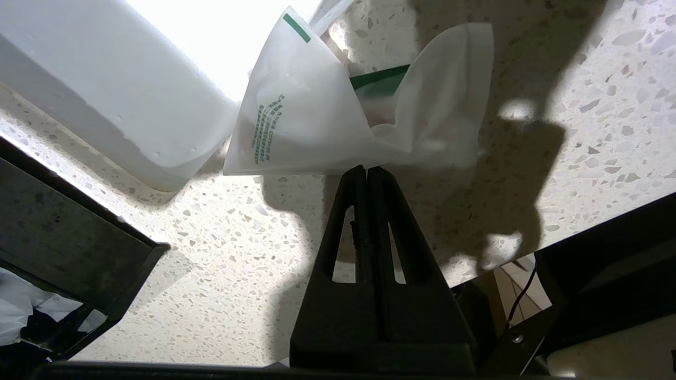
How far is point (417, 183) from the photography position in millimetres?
143

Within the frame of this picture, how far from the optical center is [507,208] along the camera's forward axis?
0.471 ft

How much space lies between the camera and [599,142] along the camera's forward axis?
4.78 inches

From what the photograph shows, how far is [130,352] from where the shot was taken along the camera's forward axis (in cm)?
28.0

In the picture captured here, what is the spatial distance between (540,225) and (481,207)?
0.03 meters

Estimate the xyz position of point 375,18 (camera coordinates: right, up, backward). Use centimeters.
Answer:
(1.2, 5.7, -11.1)

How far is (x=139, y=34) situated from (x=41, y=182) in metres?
0.10

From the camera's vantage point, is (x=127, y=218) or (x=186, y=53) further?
(x=127, y=218)

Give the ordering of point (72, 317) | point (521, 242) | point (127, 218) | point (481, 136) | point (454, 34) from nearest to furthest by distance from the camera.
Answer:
point (454, 34) → point (481, 136) → point (521, 242) → point (127, 218) → point (72, 317)

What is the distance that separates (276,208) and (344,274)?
5.1cm

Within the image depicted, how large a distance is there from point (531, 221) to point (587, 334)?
0.16 m

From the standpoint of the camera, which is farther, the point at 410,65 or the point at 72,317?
the point at 72,317

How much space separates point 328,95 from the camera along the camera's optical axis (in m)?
0.12

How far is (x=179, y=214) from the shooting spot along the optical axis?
0.577ft

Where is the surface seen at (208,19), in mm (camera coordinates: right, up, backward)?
(-45, 61, -120)

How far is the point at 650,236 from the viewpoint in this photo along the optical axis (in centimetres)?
26.6

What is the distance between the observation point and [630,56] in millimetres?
105
